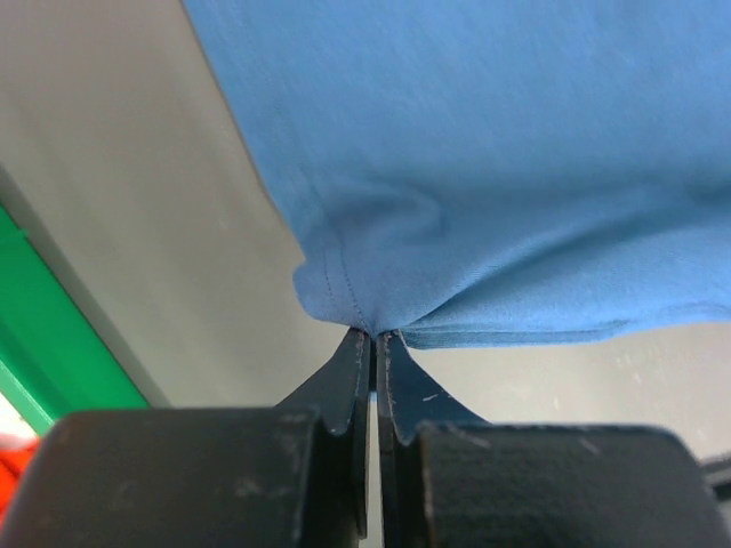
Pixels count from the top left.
- For the point at 144,399 and the point at 491,18, whose distance to the camera is larger?
= point at 144,399
- the point at 101,307 further than 50 centimeters from cam
(yes/no)
= no
- need distance the point at 115,22 to the point at 491,18
Give it in centimeters.
= 14.7
- Is the point at 115,22 farther from the camera than the point at 665,489, or is it the other way around?
= point at 115,22
- Is the point at 235,241 further away from the camera than the point at 597,391? (yes/no)
= no
